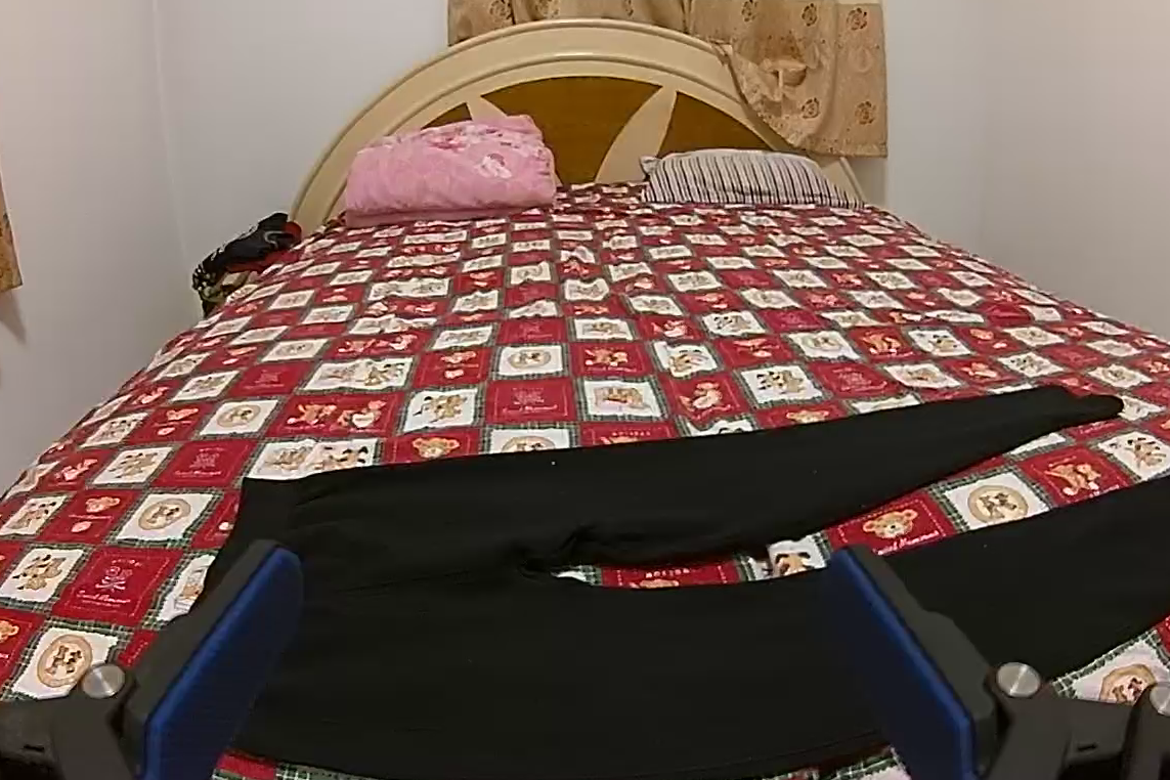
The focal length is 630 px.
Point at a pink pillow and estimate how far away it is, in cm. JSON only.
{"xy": [471, 168], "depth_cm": 157.3}
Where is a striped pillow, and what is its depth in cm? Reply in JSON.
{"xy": [716, 173], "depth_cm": 165.0}
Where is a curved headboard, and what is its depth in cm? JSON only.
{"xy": [613, 94], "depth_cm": 183.6}
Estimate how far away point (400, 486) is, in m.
0.504
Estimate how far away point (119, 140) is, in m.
1.571
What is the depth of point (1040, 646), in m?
0.262
